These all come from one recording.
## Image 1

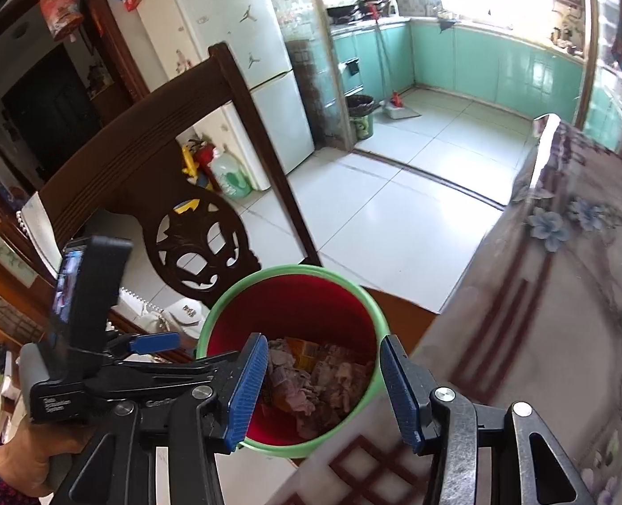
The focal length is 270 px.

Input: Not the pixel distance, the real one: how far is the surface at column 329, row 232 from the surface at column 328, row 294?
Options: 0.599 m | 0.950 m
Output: 0.950 m
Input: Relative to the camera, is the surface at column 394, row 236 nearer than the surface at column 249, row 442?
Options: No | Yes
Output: No
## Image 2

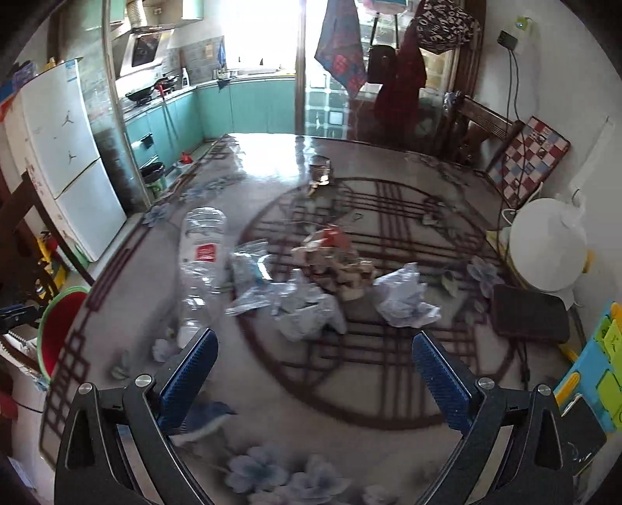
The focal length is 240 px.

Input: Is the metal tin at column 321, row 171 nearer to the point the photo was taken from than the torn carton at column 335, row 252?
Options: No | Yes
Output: No
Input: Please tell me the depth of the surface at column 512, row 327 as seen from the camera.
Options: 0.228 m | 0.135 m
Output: 0.228 m
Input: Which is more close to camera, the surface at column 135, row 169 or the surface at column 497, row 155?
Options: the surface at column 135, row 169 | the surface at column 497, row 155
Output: the surface at column 497, row 155
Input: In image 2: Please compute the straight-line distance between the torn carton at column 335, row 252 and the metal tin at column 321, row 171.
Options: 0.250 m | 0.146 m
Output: 0.250 m
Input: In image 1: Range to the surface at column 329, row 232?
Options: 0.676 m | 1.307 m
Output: 1.307 m
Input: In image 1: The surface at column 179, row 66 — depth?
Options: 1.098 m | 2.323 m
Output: 1.098 m
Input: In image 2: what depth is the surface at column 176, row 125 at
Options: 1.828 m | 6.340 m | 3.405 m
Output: 1.828 m
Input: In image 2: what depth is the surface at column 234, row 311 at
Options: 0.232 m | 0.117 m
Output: 0.232 m
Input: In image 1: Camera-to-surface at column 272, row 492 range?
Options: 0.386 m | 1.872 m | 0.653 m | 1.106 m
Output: 0.653 m
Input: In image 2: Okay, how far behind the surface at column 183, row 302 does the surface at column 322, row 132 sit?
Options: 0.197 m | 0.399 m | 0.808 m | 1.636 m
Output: 0.808 m
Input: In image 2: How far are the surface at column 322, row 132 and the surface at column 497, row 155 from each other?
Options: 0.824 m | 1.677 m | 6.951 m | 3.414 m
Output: 0.824 m
